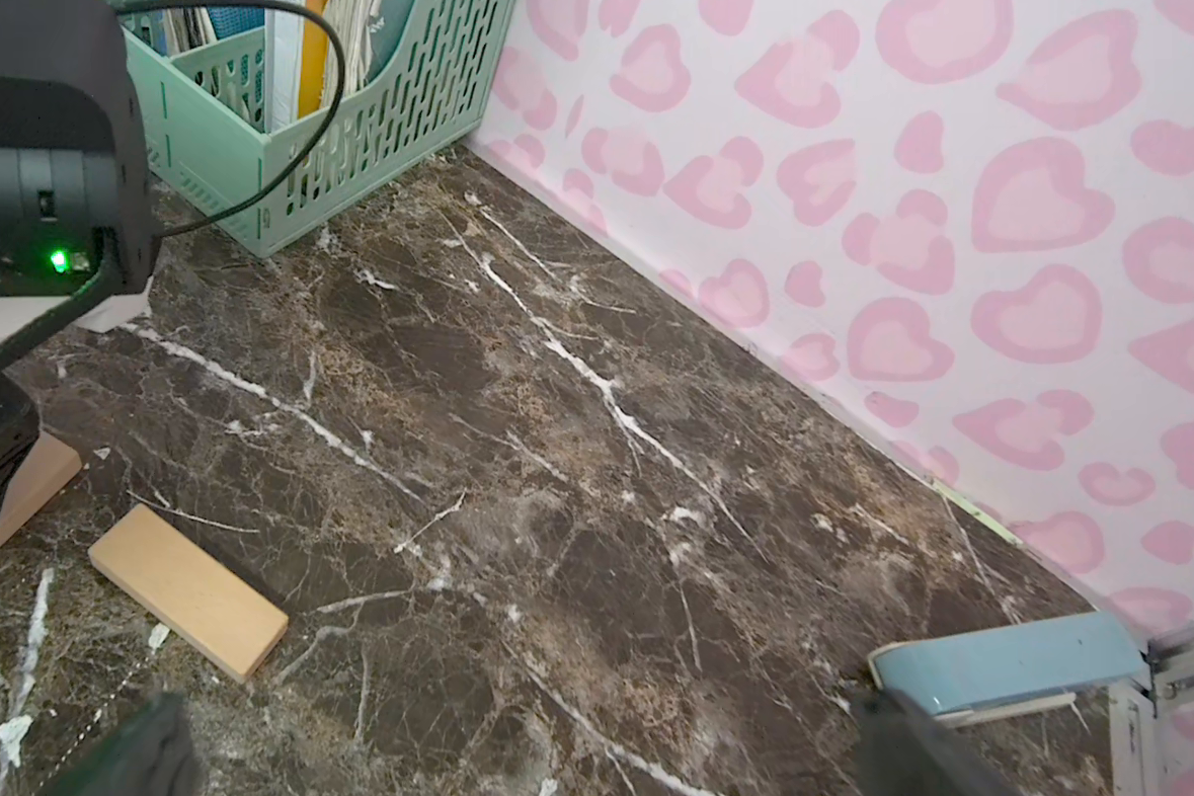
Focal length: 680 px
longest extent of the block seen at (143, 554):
9.1 cm
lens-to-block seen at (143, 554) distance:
31.2 cm
